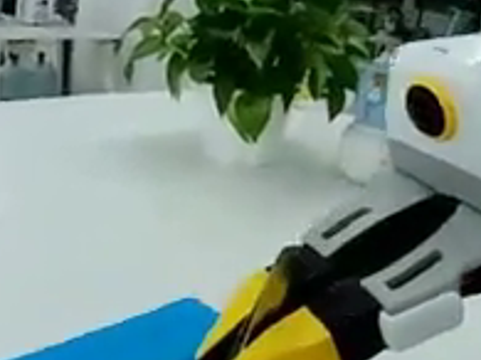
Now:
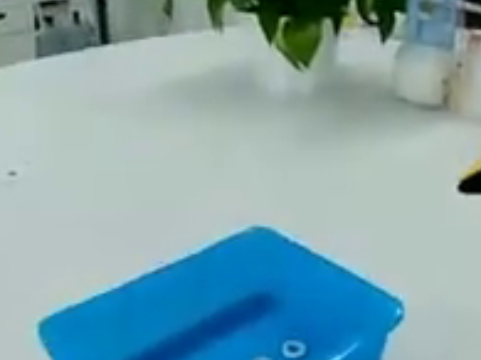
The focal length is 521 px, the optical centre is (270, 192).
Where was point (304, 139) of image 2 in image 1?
[246, 211]
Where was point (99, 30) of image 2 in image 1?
[62, 75]
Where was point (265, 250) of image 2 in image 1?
[195, 319]
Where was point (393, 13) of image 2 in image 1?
[344, 91]
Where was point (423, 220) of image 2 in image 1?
hidden
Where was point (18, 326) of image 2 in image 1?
out of view
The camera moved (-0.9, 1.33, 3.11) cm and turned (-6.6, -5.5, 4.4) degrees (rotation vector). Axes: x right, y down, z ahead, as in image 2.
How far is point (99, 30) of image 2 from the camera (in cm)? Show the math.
Match in image 1: (62, 75)
Lens distortion: too large to triangulate
Depth ≈ 371.1 cm
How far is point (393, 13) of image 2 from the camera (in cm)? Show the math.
Match in image 1: (344, 91)
Lens distortion: too large to triangulate
Depth ≈ 73.0 cm
